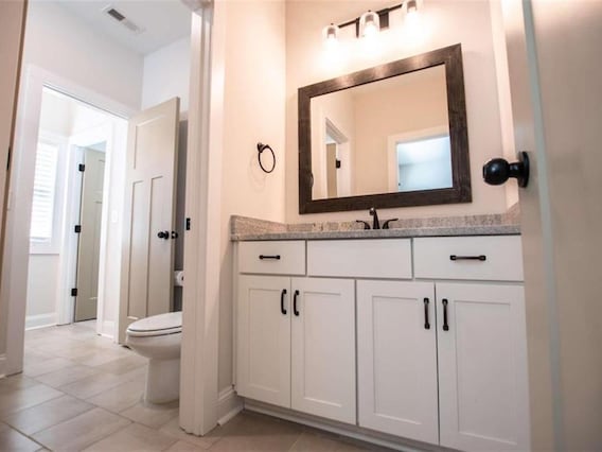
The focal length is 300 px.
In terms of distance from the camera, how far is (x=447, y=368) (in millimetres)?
1102

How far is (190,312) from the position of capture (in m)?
1.37

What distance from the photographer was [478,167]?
5.36 feet

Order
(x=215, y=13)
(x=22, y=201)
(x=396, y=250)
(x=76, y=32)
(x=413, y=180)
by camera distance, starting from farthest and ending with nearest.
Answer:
(x=76, y=32) → (x=22, y=201) → (x=413, y=180) → (x=215, y=13) → (x=396, y=250)

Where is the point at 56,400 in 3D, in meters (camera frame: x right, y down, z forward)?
(-1.35, 0.96, 1.62)

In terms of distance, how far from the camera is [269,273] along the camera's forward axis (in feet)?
4.84

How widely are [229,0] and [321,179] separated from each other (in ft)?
3.72

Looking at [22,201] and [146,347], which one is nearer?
[146,347]

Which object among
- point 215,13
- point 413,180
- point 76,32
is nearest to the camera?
point 215,13

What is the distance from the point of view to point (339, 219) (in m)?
1.96

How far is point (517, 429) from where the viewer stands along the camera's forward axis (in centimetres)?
100

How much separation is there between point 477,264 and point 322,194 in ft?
3.66

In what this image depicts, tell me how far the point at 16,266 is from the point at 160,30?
2307 millimetres

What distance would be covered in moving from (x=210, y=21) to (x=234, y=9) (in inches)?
11.5

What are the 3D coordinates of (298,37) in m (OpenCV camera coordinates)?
(-0.02, -1.40, 2.20)

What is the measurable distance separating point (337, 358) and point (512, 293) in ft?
2.32

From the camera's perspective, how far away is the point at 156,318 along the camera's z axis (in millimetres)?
1800

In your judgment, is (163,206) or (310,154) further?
(163,206)

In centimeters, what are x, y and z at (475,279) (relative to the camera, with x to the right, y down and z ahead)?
(64, 20, 109)

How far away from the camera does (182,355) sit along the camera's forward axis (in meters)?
1.37

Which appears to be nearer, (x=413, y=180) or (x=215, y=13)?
(x=215, y=13)

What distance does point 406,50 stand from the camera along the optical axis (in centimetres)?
187

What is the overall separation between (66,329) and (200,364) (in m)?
2.82
